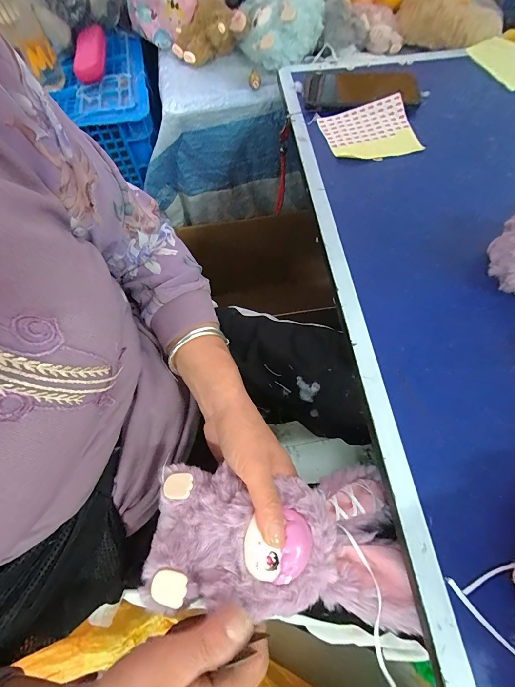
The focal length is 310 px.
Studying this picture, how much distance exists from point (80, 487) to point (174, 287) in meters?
0.21

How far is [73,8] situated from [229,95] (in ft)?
1.03

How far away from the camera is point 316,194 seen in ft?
1.26

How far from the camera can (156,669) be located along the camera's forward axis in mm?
192

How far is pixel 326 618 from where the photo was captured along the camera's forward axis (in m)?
0.27

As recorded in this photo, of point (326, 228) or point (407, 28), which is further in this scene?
point (407, 28)

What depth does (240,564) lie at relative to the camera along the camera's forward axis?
0.23 metres

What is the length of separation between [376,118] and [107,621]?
0.91 metres

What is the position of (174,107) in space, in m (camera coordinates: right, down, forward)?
(-0.136, -0.389, 0.505)

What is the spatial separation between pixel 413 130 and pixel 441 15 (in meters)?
0.23

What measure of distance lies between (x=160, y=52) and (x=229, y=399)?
2.172ft

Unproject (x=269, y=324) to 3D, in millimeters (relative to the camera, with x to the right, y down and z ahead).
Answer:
(18, -27, 436)

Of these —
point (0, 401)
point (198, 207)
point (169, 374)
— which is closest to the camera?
point (0, 401)

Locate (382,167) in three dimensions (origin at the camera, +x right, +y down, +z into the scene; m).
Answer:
(0.166, -0.234, 0.407)

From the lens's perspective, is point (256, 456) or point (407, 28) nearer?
point (256, 456)

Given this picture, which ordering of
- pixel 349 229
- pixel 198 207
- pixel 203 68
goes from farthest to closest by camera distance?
pixel 198 207, pixel 203 68, pixel 349 229

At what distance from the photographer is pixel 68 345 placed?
0.20 m

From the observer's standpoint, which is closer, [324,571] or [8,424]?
[8,424]

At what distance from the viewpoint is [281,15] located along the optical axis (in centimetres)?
49.4

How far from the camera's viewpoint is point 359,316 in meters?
0.31

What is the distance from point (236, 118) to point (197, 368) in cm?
46.6

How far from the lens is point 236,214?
704 millimetres

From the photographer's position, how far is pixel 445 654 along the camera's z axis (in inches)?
8.01
